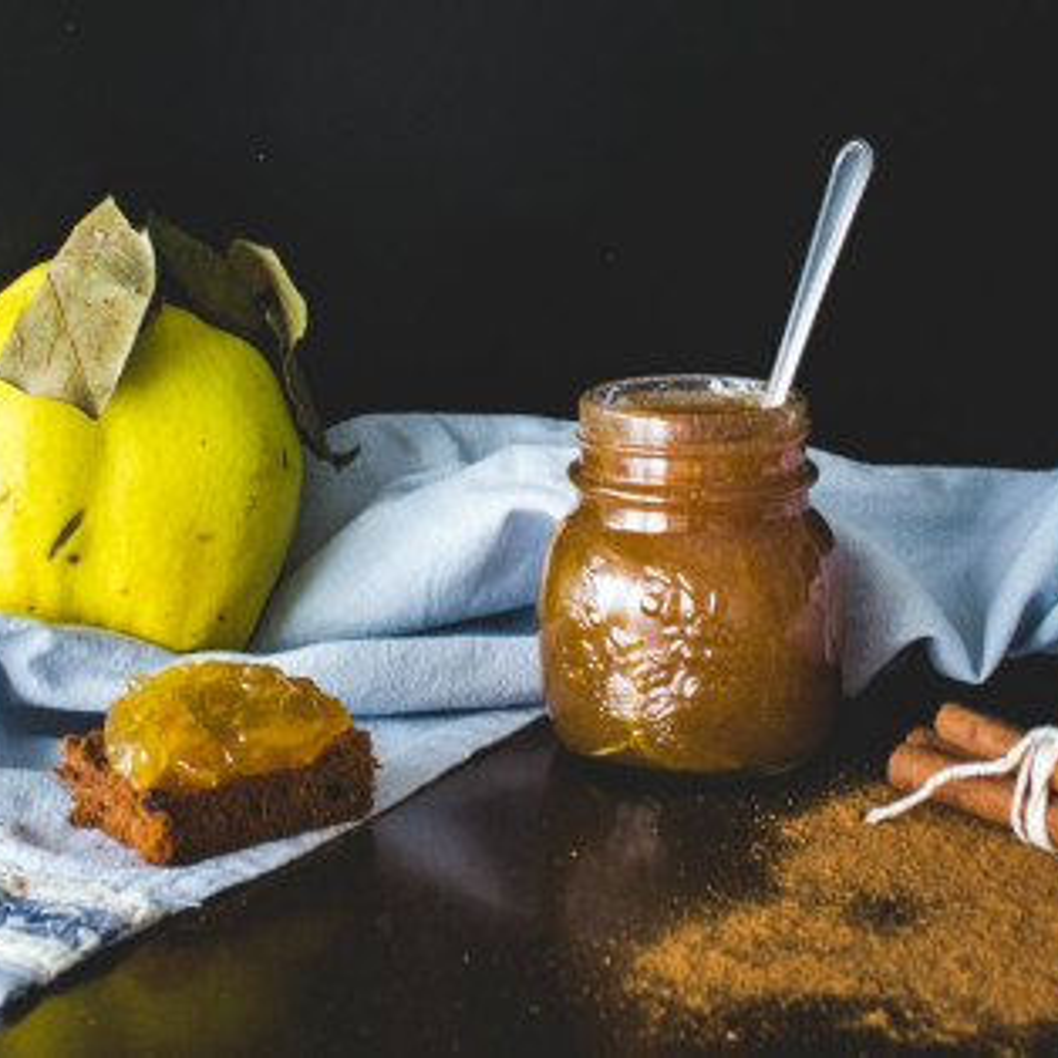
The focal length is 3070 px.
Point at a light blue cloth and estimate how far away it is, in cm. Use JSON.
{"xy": [473, 658], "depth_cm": 81.0}
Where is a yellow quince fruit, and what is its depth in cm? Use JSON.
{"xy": [96, 483], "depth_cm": 78.8}
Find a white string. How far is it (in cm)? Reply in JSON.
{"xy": [1036, 800], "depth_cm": 71.5}
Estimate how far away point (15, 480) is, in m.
0.781
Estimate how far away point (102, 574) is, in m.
0.798
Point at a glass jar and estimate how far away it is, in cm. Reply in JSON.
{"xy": [692, 584], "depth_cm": 74.3}
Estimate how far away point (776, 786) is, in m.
0.760
